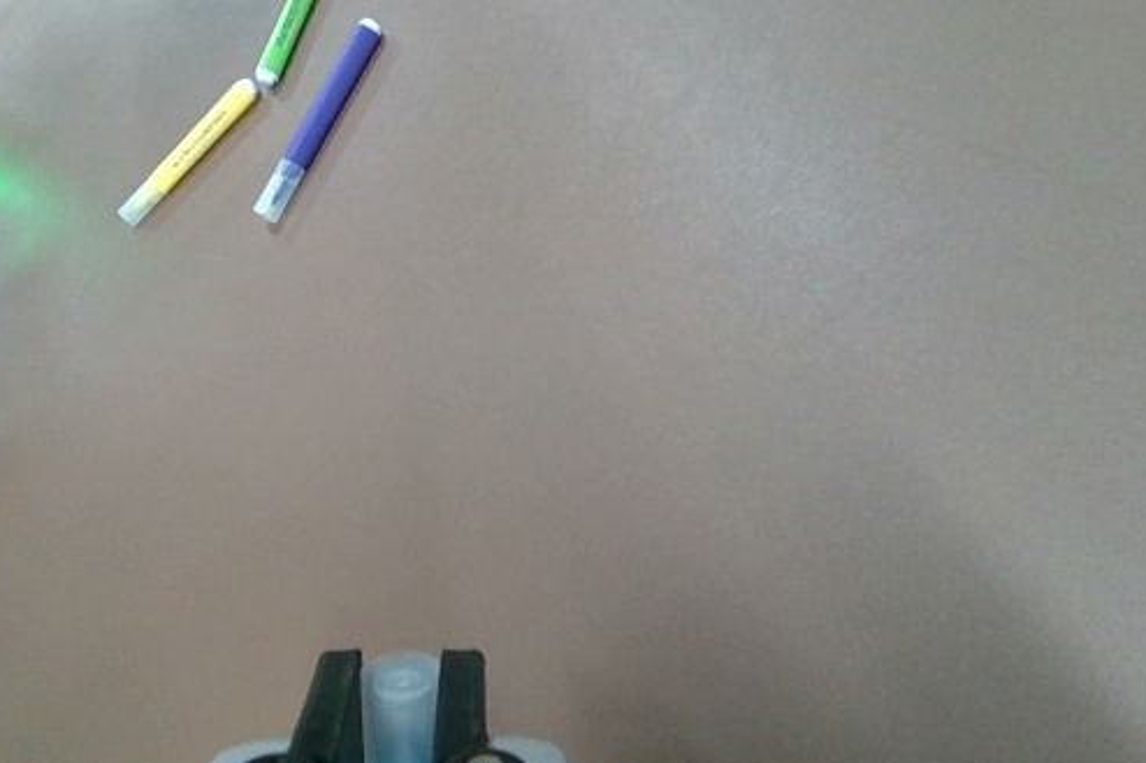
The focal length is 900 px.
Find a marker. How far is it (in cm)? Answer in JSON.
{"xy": [365, 40], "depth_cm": 52.7}
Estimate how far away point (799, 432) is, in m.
0.294
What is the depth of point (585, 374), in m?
0.355
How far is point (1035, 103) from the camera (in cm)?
28.8
